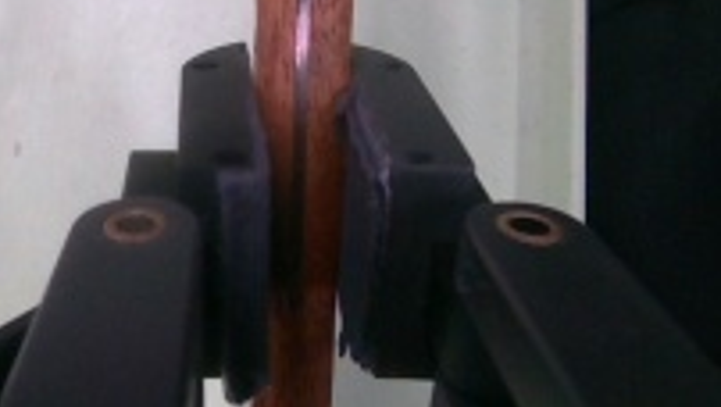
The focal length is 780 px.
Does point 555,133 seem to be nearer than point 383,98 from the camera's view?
No

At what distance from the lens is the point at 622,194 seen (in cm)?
19.8

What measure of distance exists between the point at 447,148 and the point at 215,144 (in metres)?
0.025

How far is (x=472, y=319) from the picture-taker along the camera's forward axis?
0.079 metres

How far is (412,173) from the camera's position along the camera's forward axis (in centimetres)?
8.3

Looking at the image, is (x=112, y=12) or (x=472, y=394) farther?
(x=112, y=12)

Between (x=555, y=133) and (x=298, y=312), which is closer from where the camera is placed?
(x=298, y=312)

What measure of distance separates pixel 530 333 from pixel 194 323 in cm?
2.8

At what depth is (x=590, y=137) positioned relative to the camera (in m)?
0.194

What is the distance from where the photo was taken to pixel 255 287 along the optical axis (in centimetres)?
8.4

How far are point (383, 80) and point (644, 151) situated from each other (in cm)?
11.4

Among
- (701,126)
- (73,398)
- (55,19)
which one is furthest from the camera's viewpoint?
(701,126)

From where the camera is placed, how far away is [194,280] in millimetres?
70

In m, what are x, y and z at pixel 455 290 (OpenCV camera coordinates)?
(0.009, 0.009, 0.083)

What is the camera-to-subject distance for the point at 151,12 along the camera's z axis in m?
0.164

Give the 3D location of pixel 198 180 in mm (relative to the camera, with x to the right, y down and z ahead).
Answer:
(-17, -2, 81)

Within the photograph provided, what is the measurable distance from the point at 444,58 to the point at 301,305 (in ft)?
0.310

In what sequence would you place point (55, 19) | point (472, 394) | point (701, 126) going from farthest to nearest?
point (701, 126)
point (55, 19)
point (472, 394)

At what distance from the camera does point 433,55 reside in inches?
6.96

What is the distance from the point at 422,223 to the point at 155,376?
1.40 inches

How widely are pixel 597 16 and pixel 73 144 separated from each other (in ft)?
0.411

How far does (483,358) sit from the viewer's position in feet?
0.260

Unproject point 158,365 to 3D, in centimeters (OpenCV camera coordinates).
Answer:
(-1.6, 1.3, 6.0)
